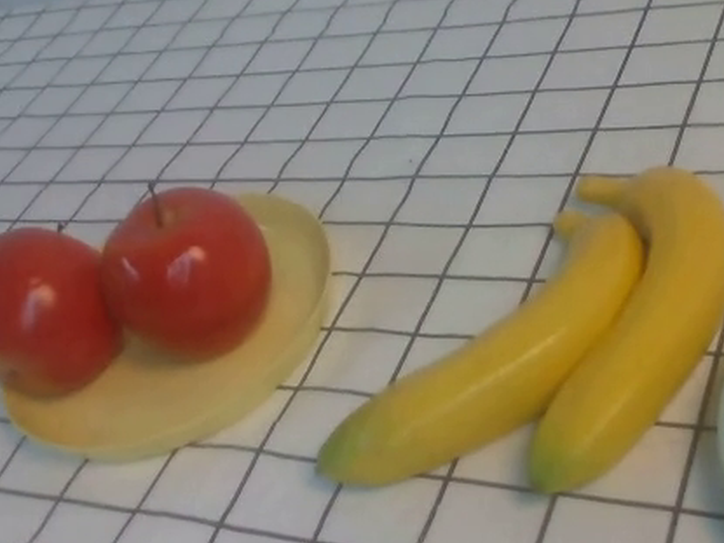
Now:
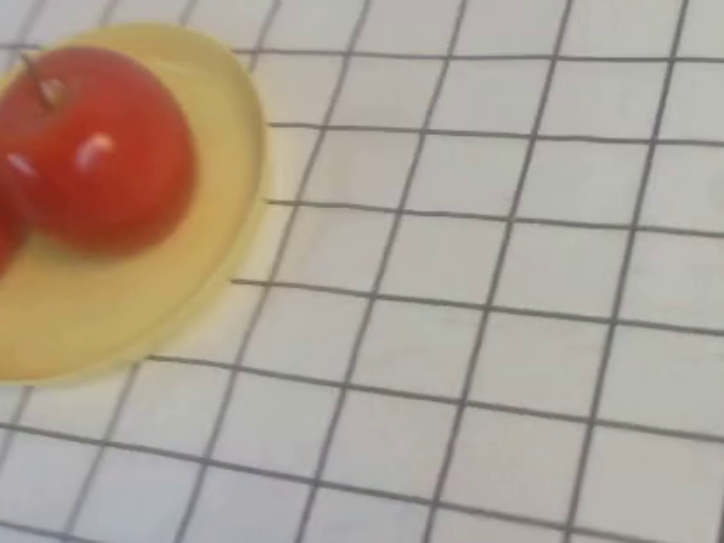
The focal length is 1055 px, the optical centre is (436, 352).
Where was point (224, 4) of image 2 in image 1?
[294, 190]
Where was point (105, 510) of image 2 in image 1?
out of view
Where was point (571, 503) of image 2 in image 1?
out of view
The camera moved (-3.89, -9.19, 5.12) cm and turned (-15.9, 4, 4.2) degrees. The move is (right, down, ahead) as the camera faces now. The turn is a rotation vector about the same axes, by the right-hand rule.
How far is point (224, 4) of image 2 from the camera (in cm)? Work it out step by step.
Match in image 1: (294, 190)
Lens distortion: small
Without the rotation = (294, 190) rotated by (15.9, -4, -4.2) degrees = (178, -121)
Parallax in y = -121 − 4 = -125 px
Pixels from centre = -121 − 352 = -473 px
Depth = (focal length × move down − pixels from centre × move ahead) / parallax = (1055 × (-9.19) − (-473) × 5.12) / (-125) = (-9695.45 − (-2421.76)) / (-125) = -7273.69 / (-125) = 58.2 cm
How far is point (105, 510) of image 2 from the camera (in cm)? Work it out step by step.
Match in image 1: out of view, so can't triangulate
Depth by eye ≈ 43.9 cm
